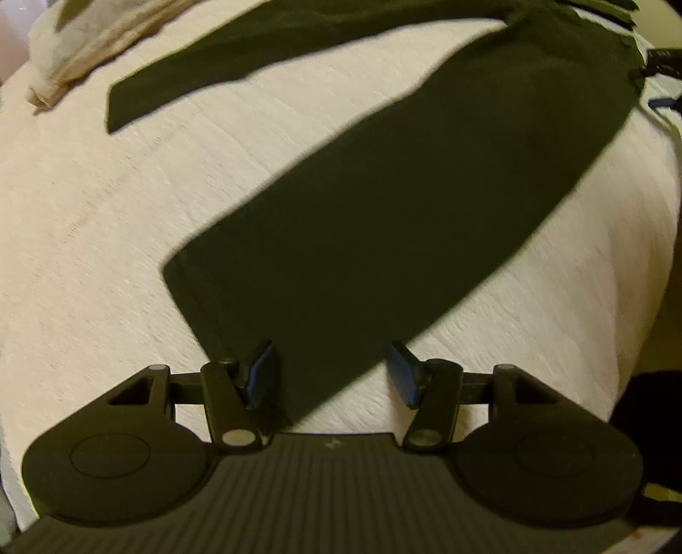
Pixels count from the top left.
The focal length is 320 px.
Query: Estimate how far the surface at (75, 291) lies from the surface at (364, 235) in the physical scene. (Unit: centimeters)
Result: 26.3 centimeters
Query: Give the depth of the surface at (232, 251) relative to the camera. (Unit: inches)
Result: 8.5 inches
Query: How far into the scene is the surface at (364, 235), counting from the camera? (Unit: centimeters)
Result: 20.8 centimeters
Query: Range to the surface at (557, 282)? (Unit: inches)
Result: 7.3 inches
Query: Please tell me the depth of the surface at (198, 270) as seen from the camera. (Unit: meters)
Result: 0.215 meters
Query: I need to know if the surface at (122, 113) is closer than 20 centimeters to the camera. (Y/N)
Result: N
